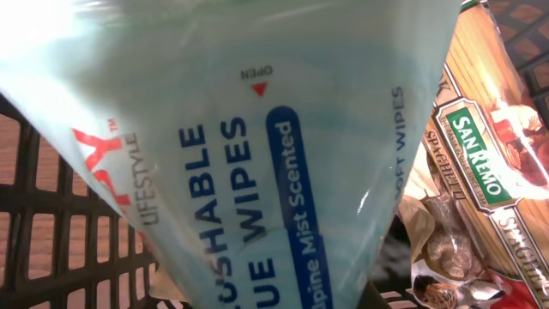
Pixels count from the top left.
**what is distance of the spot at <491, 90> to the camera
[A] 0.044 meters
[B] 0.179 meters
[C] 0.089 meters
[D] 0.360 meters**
B

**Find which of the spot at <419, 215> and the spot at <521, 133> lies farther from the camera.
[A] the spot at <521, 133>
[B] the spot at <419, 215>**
B

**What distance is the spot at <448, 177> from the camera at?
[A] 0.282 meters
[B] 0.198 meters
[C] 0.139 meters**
B

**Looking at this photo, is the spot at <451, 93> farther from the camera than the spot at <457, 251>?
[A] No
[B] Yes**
A

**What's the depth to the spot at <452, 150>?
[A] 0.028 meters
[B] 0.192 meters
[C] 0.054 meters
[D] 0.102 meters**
B

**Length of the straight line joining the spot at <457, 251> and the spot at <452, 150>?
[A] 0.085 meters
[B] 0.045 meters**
A

